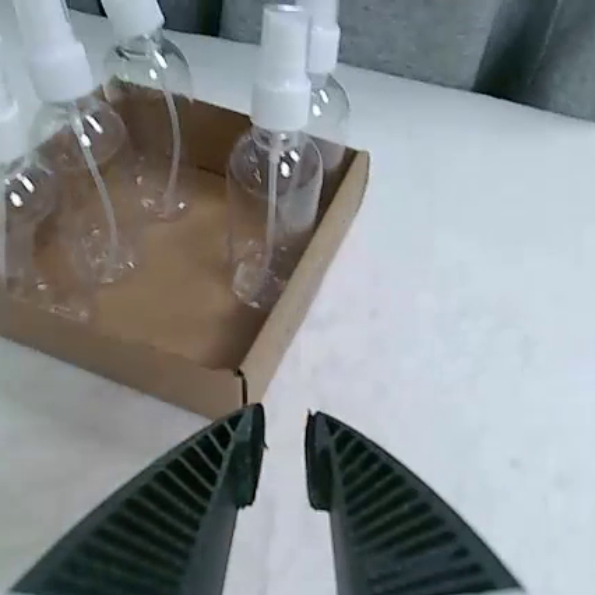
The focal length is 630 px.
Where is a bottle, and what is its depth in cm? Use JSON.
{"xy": [274, 173], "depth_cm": 26.0}
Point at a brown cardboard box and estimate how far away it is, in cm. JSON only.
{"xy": [171, 334], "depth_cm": 32.2}
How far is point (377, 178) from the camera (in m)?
0.406
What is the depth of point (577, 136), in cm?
44.4
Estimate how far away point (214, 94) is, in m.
0.438
